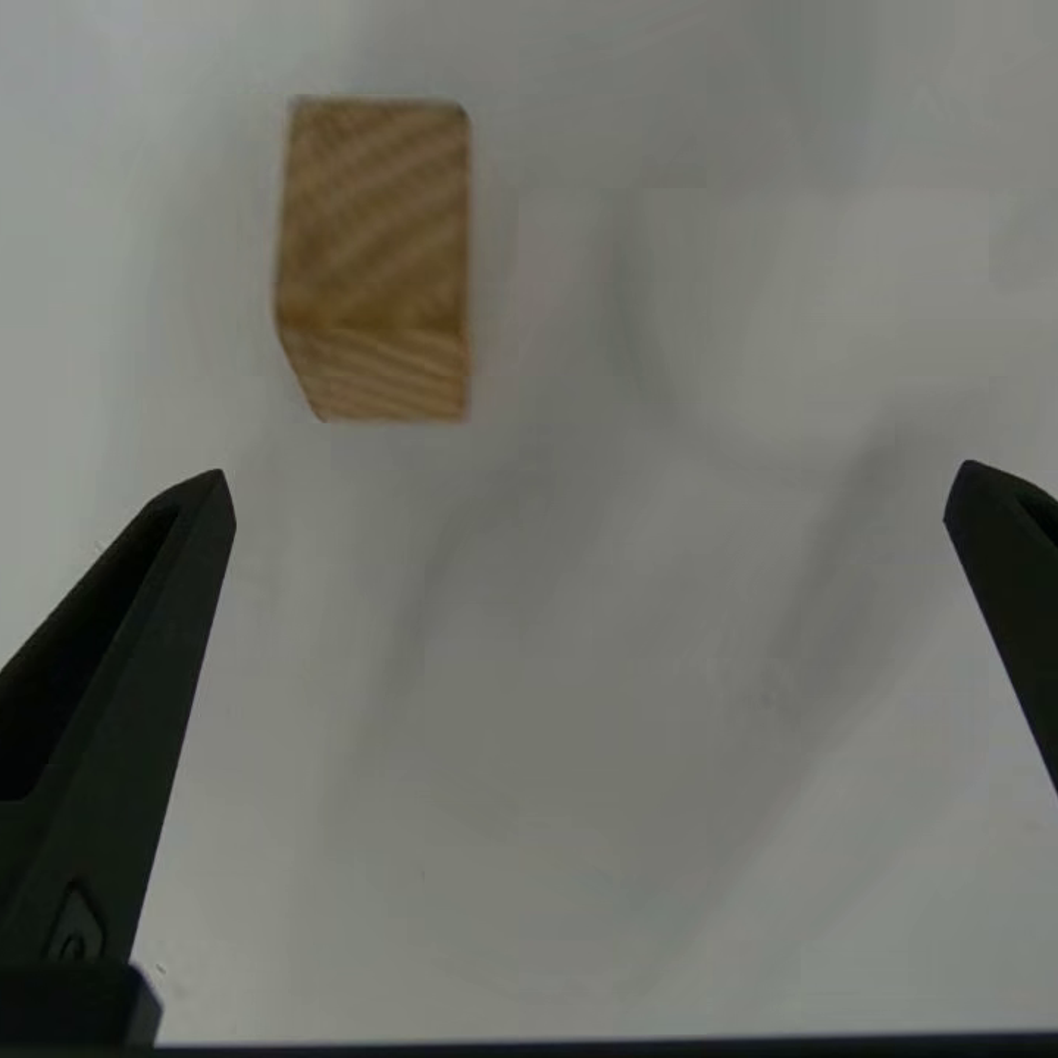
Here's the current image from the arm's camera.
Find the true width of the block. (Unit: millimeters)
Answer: Somewhere near 26 mm.
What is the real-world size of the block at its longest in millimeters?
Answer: 49 mm or so.
